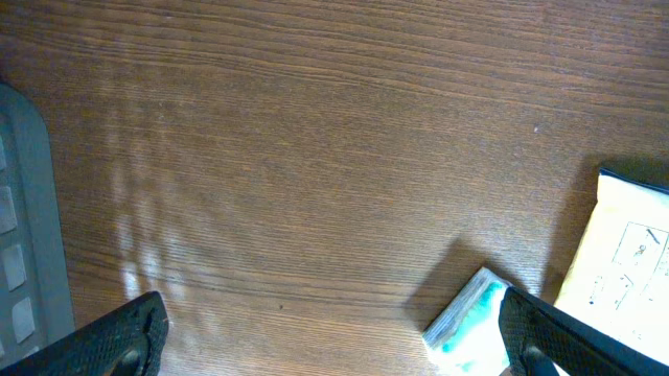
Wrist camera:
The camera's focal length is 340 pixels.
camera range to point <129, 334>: 7.8 centimetres.
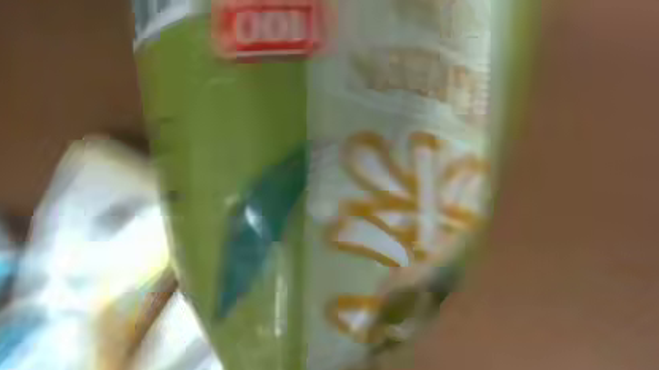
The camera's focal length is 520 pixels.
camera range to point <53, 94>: 38.2 centimetres.
